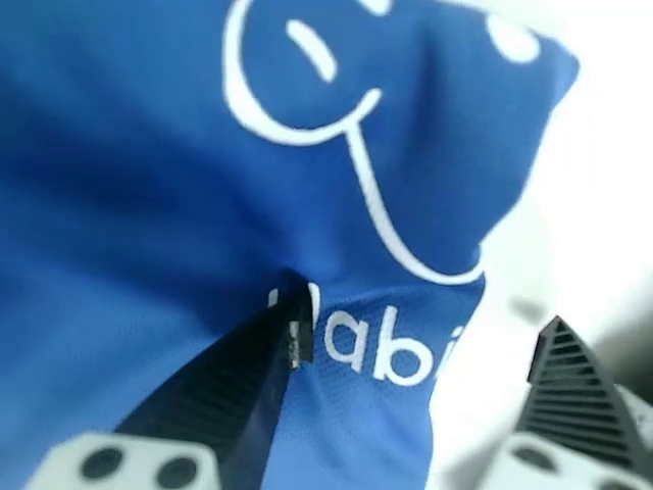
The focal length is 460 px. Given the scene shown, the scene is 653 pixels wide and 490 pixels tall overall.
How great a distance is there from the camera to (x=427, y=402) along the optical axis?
0.445 feet

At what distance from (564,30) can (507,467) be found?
76 millimetres

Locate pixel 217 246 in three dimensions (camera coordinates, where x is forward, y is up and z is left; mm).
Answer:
(119, 0, 31)

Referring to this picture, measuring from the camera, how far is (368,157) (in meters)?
0.10

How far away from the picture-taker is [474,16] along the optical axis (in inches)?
3.28

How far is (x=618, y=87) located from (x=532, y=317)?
0.06 meters

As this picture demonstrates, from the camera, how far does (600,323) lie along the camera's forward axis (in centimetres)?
11.5

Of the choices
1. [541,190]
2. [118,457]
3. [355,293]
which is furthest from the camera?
[355,293]

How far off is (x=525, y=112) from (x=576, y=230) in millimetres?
31

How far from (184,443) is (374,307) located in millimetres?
58

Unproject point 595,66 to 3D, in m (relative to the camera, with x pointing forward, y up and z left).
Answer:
(0.087, 0.034, -0.049)

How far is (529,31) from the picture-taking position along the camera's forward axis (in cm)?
8.5

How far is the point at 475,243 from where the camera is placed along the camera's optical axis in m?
0.11

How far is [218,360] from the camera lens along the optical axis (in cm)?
10.2

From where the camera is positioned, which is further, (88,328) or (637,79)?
(88,328)

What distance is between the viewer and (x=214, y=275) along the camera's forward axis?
124 millimetres

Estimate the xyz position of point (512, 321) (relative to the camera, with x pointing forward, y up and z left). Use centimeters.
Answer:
(11.9, -2.0, -4.6)

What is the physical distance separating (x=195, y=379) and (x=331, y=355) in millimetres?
44

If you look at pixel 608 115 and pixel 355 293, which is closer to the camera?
pixel 608 115

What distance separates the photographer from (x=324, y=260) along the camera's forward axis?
0.12 m

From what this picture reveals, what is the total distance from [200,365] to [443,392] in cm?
7.1

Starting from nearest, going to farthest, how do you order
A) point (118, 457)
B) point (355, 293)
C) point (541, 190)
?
point (118, 457)
point (541, 190)
point (355, 293)

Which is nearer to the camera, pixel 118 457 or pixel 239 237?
pixel 118 457
